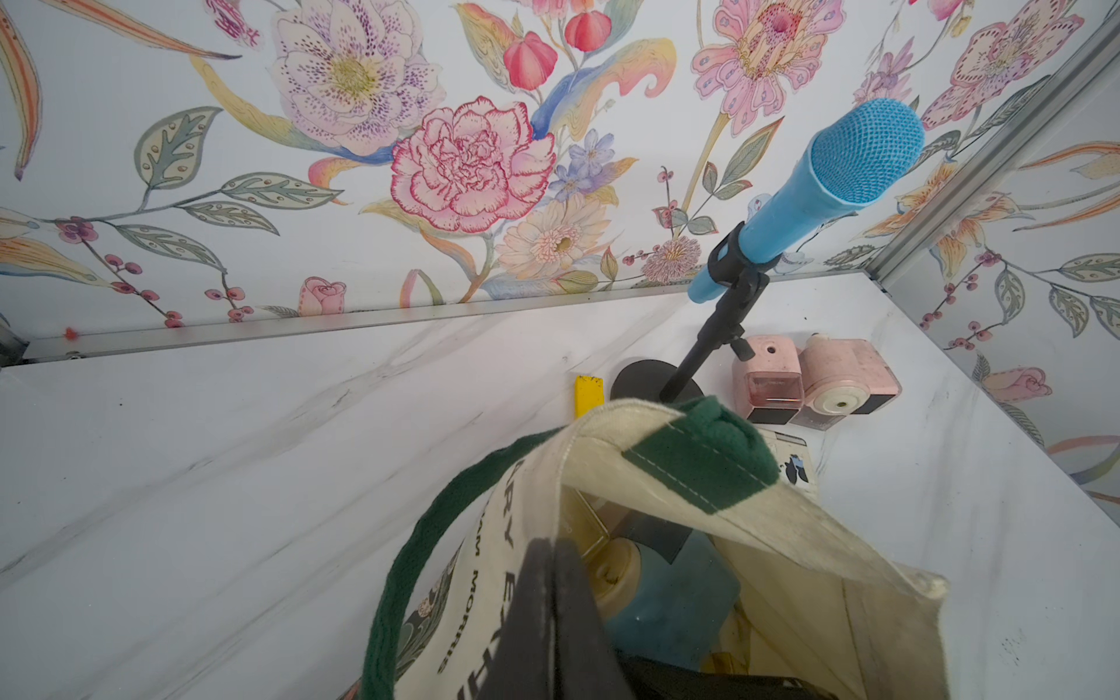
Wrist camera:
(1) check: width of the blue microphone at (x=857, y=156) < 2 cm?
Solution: no
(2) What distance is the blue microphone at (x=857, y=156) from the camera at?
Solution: ~0.208 m
